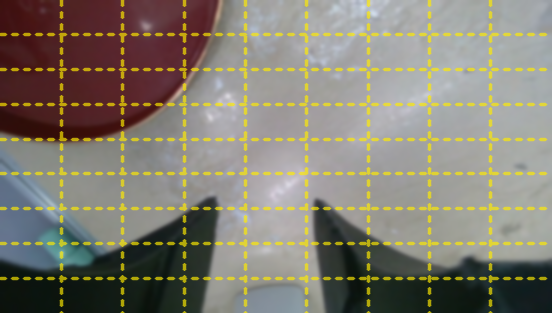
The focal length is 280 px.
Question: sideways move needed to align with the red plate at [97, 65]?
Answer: That's 0.153 m to the left.

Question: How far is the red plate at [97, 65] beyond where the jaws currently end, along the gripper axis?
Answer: About 0.145 m.

